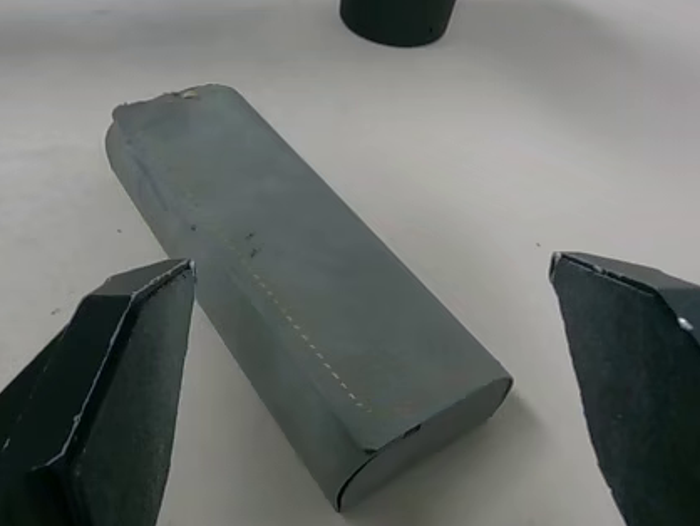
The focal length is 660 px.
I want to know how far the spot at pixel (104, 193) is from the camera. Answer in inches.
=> 9.2in.
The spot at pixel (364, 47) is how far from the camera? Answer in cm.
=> 33.2cm.
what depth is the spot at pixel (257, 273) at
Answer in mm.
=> 180mm.
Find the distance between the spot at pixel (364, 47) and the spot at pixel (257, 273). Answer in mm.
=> 192mm.
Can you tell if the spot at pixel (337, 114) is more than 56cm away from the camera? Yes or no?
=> No.
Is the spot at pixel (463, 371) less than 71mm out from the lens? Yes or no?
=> No.
